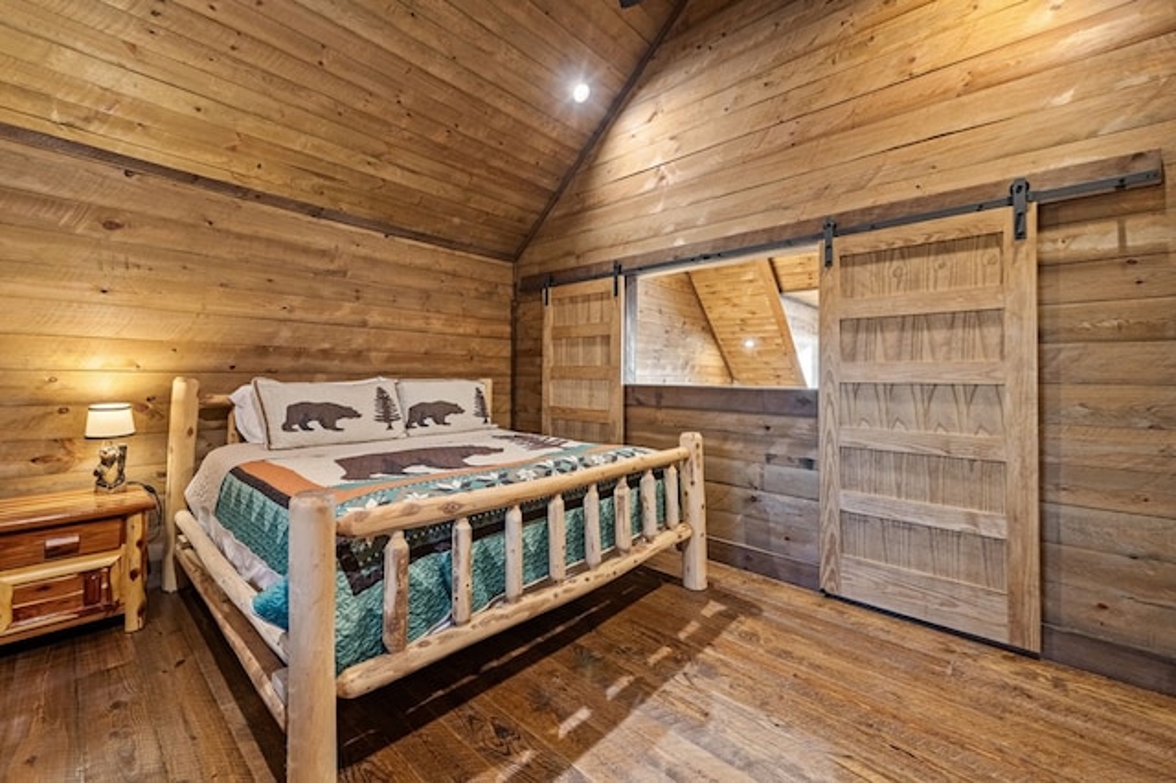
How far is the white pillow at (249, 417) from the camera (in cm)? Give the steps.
Edges: (241, 385), (254, 444)
Actual size ≈ 30.6 cm
Size in the image = √((254 − 241)² + (444 − 385)²) = 60 px
Focal length ≈ 520 px
Distance from the camera = focal length × actual size ÷ size in the image = 520 × 30.6 ÷ 60 = 265.2 cm
